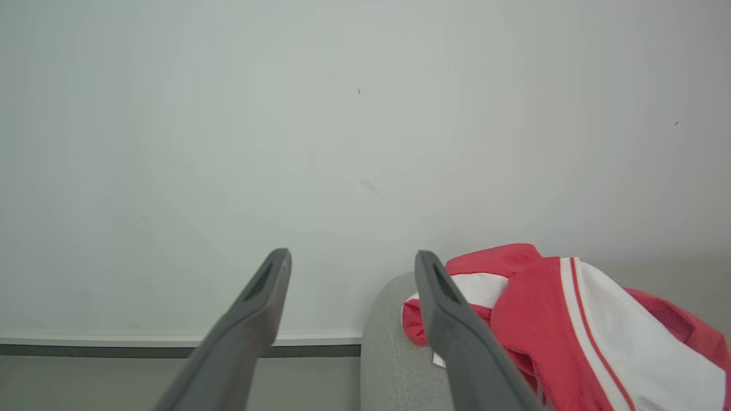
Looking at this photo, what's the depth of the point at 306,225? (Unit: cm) 61.0
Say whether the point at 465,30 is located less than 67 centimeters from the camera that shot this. Yes.
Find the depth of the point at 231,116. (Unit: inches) 21.1
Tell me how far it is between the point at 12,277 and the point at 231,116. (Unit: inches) 25.6
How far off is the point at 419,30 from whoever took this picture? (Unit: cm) 49.9
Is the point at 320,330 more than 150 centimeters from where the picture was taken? No.
